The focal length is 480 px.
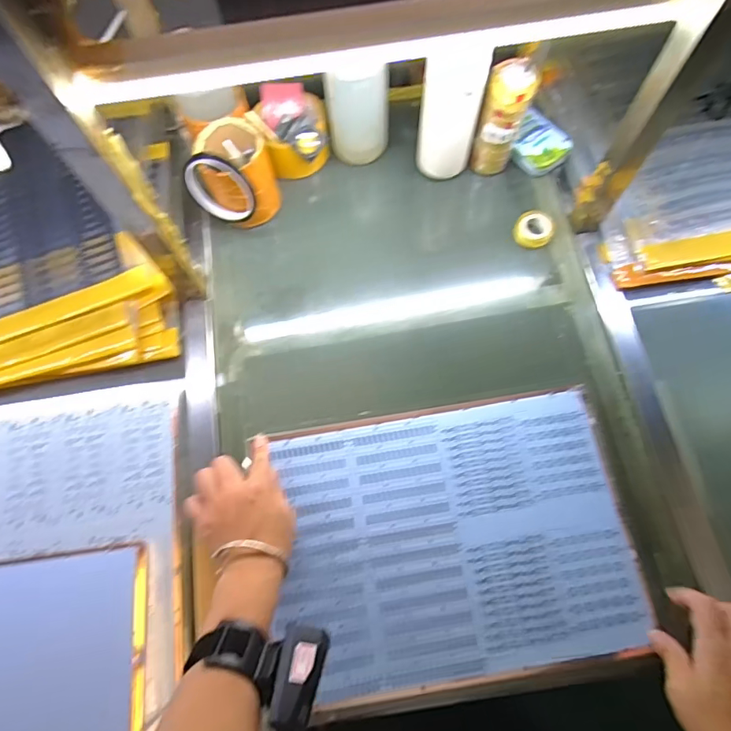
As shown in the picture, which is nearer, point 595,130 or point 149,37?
point 149,37

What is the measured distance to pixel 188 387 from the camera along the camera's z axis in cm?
55.4

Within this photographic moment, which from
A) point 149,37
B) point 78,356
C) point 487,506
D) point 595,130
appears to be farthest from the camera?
point 595,130

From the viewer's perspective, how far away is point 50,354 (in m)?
0.562

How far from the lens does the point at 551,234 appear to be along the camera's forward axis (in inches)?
23.36

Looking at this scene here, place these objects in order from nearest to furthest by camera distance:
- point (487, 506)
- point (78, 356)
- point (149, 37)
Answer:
point (149, 37), point (487, 506), point (78, 356)

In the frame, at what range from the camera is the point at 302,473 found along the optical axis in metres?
0.520

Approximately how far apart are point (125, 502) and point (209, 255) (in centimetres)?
31.0

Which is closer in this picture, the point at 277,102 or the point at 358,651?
the point at 358,651

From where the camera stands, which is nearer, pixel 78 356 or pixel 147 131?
pixel 78 356

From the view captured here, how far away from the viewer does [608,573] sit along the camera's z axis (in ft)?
1.580

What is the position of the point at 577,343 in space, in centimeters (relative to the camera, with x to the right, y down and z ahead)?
(24.7, -2.6, 56.1)

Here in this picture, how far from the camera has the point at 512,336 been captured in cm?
57.1

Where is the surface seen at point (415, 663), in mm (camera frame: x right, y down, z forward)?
(48, 285, 458)

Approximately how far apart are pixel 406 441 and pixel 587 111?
1.657 ft

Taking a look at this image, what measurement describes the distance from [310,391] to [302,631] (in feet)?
0.874

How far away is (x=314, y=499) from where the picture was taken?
0.511 metres

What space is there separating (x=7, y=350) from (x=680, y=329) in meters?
0.855

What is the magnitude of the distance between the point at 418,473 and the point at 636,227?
40.2cm

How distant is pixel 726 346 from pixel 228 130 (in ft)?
2.147

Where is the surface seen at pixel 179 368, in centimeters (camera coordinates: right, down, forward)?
(-21.9, 0.3, 56.3)

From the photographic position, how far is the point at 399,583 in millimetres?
484

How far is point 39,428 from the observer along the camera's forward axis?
0.537 m
